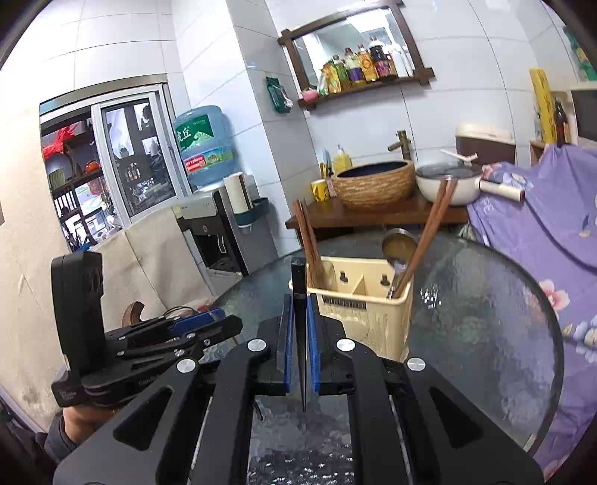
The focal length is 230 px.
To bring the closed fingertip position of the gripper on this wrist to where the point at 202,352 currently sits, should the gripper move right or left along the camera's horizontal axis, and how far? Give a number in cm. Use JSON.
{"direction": "left", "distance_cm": 7.0}

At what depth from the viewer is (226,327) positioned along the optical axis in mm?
174

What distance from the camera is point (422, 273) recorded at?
45.5cm

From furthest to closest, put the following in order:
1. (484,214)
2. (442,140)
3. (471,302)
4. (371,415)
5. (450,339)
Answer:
(442,140)
(484,214)
(471,302)
(450,339)
(371,415)

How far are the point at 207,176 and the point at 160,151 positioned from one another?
16.33 inches

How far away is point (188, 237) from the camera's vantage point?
1.188m

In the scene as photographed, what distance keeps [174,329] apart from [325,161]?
125.6 centimetres

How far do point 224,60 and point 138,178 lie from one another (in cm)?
77.5

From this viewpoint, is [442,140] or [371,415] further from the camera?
[442,140]

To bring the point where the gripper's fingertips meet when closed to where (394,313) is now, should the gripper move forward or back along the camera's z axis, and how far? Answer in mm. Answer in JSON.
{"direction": "forward", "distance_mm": 78}

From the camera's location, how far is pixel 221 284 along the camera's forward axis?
48.63 inches

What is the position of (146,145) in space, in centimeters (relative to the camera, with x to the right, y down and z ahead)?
(-85.3, -53.8, 100.3)

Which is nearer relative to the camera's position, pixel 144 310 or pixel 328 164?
pixel 144 310

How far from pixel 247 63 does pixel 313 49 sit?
0.453m

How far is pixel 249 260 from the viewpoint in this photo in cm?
112.7

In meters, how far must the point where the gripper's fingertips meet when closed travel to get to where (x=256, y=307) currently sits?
0.427

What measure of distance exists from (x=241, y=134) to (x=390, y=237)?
1.046 m

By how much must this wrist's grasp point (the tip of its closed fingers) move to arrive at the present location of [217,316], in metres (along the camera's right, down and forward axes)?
(-0.081, 0.039, 0.082)

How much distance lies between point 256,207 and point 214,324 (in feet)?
2.924

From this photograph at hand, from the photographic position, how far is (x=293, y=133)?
115.5 cm

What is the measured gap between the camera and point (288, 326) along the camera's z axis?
3.63 inches

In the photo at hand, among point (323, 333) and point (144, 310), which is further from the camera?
point (144, 310)

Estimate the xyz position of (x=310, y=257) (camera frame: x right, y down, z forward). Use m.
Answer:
(0.017, 0.023, 0.312)

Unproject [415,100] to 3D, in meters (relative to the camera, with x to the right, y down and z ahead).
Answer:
(0.596, -0.717, 0.896)

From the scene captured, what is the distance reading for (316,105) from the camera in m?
1.180

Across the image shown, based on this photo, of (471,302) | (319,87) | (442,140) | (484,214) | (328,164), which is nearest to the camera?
(471,302)

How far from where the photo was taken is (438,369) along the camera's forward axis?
9.67 inches
